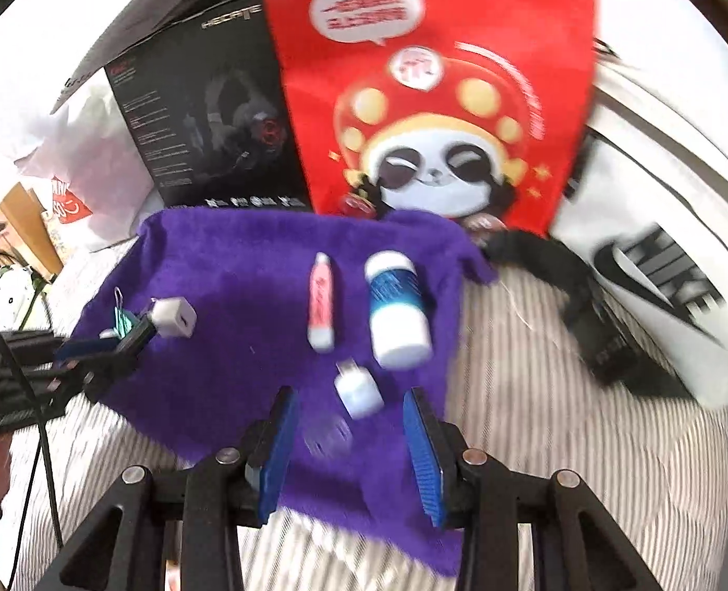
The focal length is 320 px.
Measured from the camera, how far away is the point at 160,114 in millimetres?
244

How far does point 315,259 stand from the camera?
0.276 m

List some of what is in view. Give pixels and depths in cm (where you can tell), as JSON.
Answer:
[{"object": "bottle", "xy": [397, 309], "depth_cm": 19.9}, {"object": "clear cap", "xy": [327, 434]}, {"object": "adapter", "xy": [358, 390], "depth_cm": 18.2}]

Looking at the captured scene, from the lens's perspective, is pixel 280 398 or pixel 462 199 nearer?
pixel 280 398

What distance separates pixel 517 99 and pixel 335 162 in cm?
15.5

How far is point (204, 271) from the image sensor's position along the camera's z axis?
288 mm

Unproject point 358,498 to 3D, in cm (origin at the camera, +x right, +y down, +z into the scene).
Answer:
(-0.2, 11.7, 15.9)

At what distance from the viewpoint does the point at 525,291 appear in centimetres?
24.9

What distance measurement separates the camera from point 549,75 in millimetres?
155

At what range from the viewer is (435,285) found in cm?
23.3

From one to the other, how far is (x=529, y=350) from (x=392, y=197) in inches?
6.53

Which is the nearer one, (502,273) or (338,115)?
(338,115)

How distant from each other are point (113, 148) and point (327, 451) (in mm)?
391

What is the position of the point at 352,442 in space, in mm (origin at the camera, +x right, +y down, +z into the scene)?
(-7, 90, 182)

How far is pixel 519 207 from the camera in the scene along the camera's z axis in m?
0.248

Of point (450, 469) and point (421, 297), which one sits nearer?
point (450, 469)

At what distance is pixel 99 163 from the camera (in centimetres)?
25.3

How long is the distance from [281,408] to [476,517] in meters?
0.069
